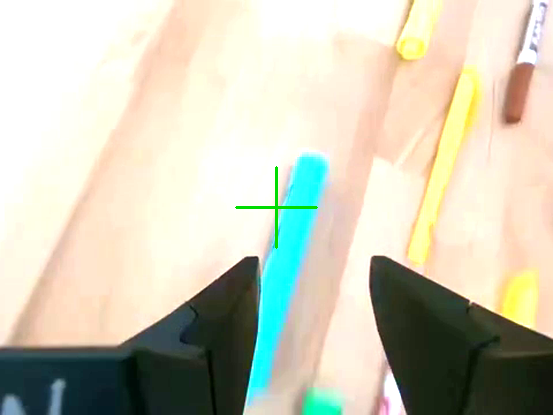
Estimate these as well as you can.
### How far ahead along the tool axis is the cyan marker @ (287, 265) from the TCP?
6.7 cm

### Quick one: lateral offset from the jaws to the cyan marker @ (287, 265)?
left 0.9 cm

